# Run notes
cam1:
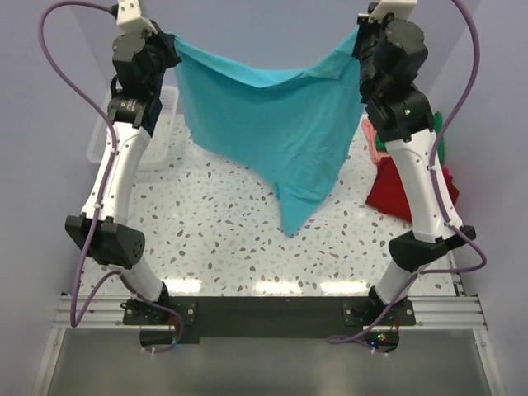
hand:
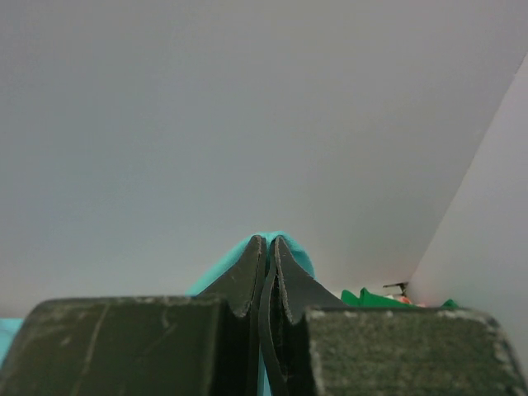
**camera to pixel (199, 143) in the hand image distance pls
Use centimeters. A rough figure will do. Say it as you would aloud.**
Forty-eight centimetres

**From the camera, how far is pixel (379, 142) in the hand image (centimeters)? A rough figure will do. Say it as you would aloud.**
Fifty-two centimetres

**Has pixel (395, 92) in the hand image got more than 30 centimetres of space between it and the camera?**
Yep

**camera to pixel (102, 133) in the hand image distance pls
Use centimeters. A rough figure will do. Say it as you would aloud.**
Forty-five centimetres

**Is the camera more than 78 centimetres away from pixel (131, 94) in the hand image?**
Nope

